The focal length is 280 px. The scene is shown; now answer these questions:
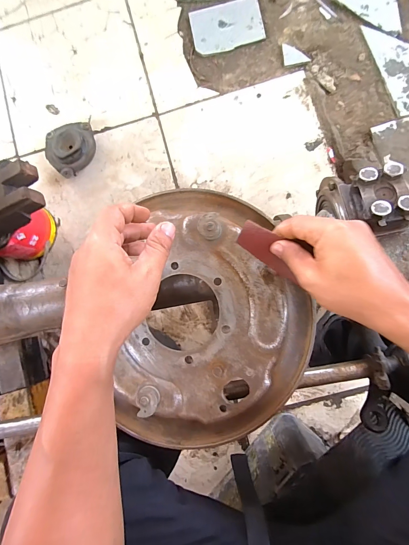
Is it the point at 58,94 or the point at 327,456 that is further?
the point at 58,94

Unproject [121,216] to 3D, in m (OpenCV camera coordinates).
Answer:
(-0.075, -0.050, 0.254)

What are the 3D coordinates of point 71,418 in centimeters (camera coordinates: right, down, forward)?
(-9.0, 9.9, 19.2)

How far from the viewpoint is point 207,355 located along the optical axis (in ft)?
1.098

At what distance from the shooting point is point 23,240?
0.652 m

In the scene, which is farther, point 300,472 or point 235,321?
point 300,472

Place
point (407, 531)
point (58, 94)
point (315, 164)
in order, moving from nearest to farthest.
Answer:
1. point (407, 531)
2. point (315, 164)
3. point (58, 94)

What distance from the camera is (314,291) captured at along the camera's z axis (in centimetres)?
25.1

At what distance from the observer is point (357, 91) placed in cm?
72.1

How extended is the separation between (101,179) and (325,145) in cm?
58.7

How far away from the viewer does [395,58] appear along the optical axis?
708 millimetres

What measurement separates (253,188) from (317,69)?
363 mm

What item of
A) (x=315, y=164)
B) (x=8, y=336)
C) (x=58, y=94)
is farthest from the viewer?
(x=58, y=94)

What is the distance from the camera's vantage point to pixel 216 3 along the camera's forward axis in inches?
30.45

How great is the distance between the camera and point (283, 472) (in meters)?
0.466

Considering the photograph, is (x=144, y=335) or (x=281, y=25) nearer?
(x=144, y=335)

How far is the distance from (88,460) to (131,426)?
0.156 m

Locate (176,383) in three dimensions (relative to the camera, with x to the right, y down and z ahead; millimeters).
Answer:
(-32, 131, 334)

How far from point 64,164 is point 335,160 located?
682 millimetres

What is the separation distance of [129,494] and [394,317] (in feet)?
0.955

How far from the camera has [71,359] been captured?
19.9cm

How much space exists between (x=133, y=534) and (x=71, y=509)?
103mm

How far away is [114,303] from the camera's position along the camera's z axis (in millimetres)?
212
